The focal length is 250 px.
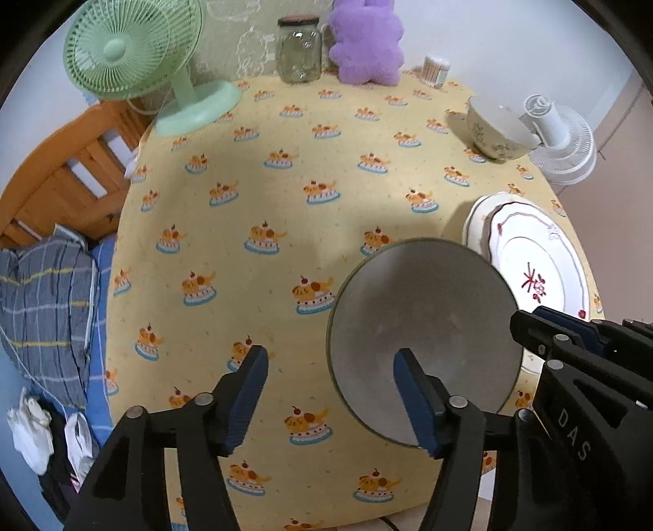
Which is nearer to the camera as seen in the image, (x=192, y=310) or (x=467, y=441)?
(x=467, y=441)

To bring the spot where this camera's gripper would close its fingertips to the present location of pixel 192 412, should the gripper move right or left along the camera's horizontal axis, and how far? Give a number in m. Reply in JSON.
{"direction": "left", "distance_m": 0.042}

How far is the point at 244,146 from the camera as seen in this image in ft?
0.947

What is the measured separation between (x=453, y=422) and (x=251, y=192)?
10.92 inches

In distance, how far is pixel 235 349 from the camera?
206mm

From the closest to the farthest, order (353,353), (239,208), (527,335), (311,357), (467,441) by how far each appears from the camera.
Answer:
1. (467,441)
2. (527,335)
3. (353,353)
4. (311,357)
5. (239,208)

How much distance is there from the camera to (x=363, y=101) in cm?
33.3

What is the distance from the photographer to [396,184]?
0.270 meters

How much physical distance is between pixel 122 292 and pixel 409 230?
12.99 inches

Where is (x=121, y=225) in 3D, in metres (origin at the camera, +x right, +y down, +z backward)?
(-0.281, -0.080, -0.245)

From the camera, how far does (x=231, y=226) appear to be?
0.246 m

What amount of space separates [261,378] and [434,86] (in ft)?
1.957

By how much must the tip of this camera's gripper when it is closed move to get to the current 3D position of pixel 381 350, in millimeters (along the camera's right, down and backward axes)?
(36, 10, -35)

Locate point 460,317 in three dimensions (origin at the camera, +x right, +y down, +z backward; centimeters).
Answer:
(9.0, 2.2, -15.5)

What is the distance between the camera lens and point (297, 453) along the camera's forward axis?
0.178 m

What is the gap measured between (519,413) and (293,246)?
8.74 inches

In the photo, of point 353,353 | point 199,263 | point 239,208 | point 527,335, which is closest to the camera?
point 527,335

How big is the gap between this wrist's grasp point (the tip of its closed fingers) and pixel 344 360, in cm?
1.6

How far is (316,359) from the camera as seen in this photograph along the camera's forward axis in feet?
0.678

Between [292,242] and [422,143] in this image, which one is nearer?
[292,242]

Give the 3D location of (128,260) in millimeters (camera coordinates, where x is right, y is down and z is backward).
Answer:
(-240, -30, -229)

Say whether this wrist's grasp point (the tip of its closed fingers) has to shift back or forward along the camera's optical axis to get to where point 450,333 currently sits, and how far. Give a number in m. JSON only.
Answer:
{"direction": "forward", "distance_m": 0.029}

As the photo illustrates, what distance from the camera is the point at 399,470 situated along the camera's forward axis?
172 millimetres

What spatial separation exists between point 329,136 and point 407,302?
0.838 ft

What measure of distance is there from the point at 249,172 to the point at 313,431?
286 mm

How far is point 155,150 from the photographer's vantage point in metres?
0.293

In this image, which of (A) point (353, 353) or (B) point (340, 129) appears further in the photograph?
(B) point (340, 129)
